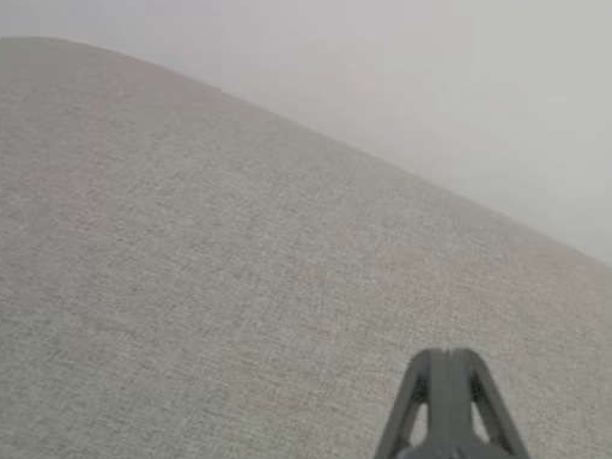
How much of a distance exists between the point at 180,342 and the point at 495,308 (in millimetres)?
175

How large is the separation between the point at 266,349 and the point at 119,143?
0.185 meters

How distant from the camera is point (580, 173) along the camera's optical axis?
0.619 m

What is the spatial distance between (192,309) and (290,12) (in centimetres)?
44.0

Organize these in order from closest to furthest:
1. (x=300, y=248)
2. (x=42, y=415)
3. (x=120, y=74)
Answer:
(x=42, y=415), (x=300, y=248), (x=120, y=74)

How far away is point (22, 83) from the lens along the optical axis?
43.5 cm

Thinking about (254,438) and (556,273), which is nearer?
(254,438)

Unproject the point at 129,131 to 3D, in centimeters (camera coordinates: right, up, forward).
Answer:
(-10.5, 6.1, 40.5)

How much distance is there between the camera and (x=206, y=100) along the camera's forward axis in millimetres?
499

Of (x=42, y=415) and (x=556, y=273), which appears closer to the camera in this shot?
(x=42, y=415)

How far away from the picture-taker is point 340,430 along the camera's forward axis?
0.237m

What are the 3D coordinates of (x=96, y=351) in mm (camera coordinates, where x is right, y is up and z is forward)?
(-78, -47, 246)

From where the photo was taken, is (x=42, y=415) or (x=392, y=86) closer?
(x=42, y=415)

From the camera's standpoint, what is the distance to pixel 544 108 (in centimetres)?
60.0

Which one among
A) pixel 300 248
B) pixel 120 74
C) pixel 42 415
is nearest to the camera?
pixel 42 415

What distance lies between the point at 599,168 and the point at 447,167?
170mm

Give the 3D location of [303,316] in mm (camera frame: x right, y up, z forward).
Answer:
(-1, -41, 288)

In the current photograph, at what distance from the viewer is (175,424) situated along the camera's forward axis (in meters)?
0.226

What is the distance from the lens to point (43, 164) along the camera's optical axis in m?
0.349

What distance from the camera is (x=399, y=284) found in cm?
32.9

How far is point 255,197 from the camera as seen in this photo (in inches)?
14.61

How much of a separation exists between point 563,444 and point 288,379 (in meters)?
0.131

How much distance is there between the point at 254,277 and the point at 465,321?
4.47 inches
